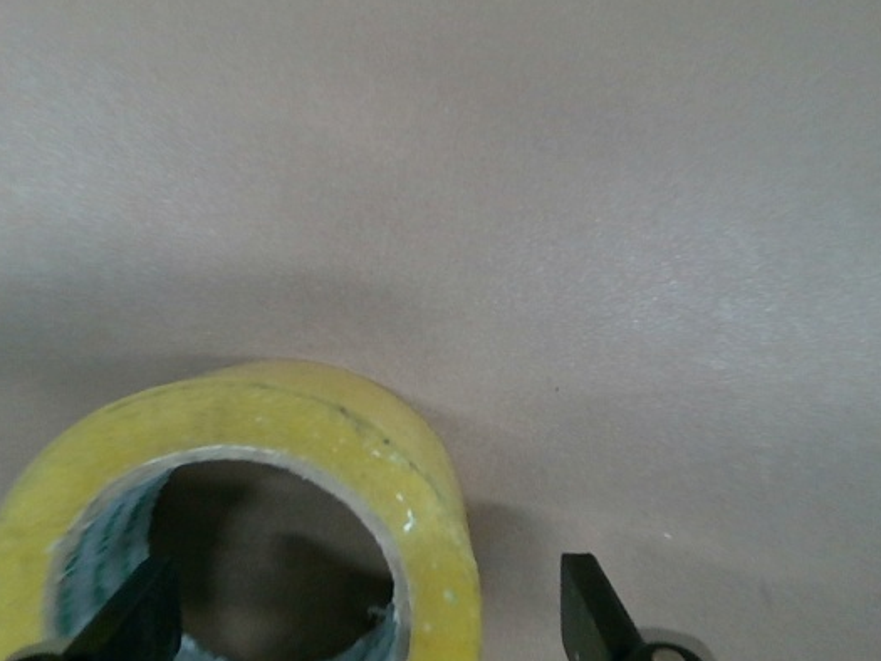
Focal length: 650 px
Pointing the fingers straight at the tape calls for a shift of 5.9 centimeters to the left and 2.2 centimeters up.
